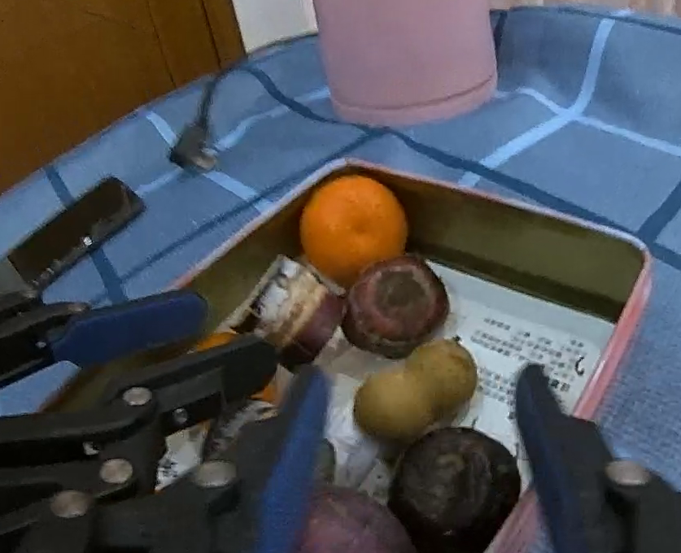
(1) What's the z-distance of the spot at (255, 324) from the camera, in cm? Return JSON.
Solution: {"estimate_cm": 17.3}
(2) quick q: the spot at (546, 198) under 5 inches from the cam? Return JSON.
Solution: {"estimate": false}
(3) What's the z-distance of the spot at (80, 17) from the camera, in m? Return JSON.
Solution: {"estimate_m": 0.844}
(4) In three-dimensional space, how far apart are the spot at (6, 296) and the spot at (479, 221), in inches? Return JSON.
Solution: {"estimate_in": 7.5}
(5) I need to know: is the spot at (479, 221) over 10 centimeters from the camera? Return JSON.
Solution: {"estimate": true}
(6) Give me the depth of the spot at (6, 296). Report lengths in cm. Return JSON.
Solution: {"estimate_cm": 15.8}
